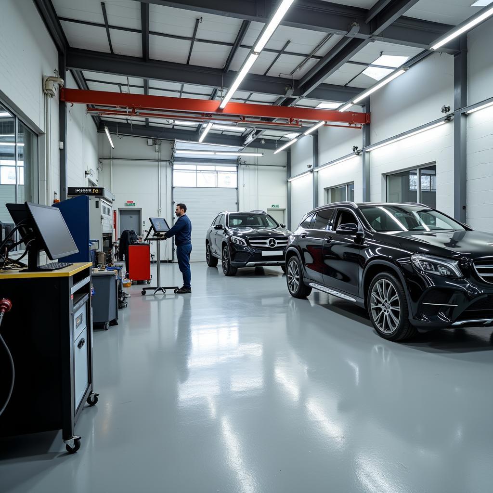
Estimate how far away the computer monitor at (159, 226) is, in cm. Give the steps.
Edges: (149, 218), (169, 230)
Actual size ≈ 43.1 cm
Size in pixels = sqrt((169 - 149)^2 + (230 - 218)^2) = 23 px
Focal length ≈ 370 px
Depth = focal length * actual size / size in pixels = 370 * 43.1 / 23 = 693.3 cm
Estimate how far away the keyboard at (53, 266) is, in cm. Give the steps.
Edges: (40, 270), (72, 263)
Actual size ≈ 19.1 cm
Size in pixels = sqrt((72 - 40)^2 + (270 - 263)^2) = 33 px
Depth = focal length * actual size / size in pixels = 370 * 19.1 / 33 = 214.2 cm
